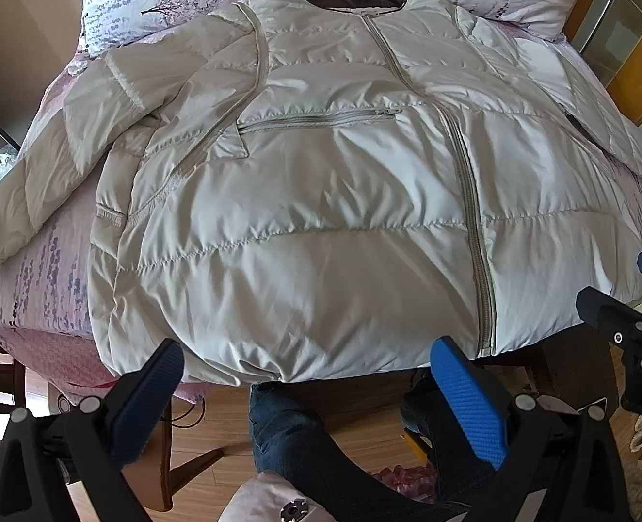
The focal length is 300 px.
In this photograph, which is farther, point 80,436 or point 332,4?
point 332,4

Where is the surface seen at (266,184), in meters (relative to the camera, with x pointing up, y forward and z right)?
(0.049, 0.182, -0.034)

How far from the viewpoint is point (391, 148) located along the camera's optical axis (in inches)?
7.65

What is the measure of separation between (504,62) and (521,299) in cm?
33.1

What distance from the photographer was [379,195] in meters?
0.190

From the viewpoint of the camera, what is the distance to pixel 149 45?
0.874ft

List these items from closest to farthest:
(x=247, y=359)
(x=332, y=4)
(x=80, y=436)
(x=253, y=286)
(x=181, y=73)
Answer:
1. (x=80, y=436)
2. (x=247, y=359)
3. (x=253, y=286)
4. (x=181, y=73)
5. (x=332, y=4)

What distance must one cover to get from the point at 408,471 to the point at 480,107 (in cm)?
59.0

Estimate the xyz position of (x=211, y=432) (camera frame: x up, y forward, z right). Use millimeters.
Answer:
(-598, 862, -372)

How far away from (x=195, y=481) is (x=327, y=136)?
46.05 inches

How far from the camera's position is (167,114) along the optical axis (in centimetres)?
23.9

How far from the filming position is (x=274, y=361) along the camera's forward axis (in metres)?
0.143

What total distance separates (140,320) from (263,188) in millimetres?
118

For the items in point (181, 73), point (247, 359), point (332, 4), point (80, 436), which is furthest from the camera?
point (332, 4)

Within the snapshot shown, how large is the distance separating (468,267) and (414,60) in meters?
0.242

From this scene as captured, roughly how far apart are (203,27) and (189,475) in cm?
95.9

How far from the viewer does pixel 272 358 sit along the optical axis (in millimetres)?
142

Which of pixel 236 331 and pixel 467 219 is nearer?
pixel 236 331

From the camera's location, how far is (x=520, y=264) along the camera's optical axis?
180mm

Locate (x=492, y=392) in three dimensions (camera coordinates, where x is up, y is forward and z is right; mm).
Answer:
(-39, 72, 51)

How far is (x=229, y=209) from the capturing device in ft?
0.589

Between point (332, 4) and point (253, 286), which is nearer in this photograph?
point (253, 286)

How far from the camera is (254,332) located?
5.74 inches
